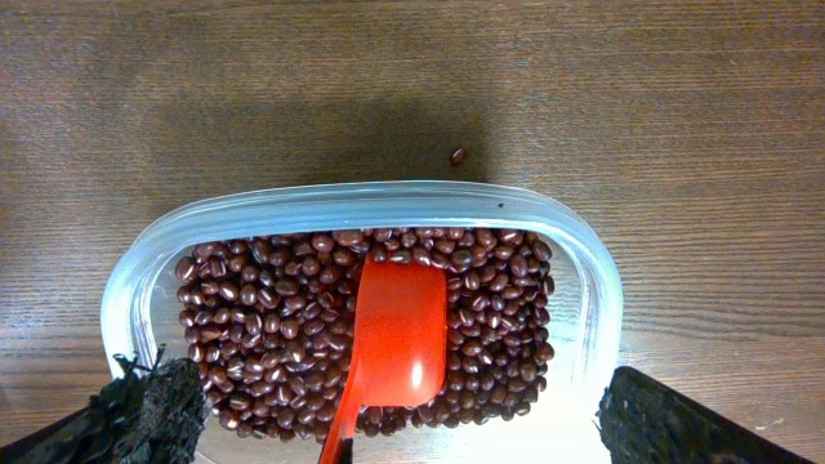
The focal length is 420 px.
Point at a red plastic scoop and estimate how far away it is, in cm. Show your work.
Pixel: (400, 348)
Opposite edges: (351, 359), (442, 380)
Apparent size = sqrt((442 - 351)^2 + (380 - 359)^2) = 93 px
Real size ≈ 3.3 cm
Depth = focal length * real size / apparent size = 420 * 3.3 / 93 = 14.9 cm
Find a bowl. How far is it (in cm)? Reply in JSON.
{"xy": [554, 433], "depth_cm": 24.3}
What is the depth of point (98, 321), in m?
0.20
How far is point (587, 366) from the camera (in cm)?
14.4
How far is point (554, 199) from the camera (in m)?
0.20
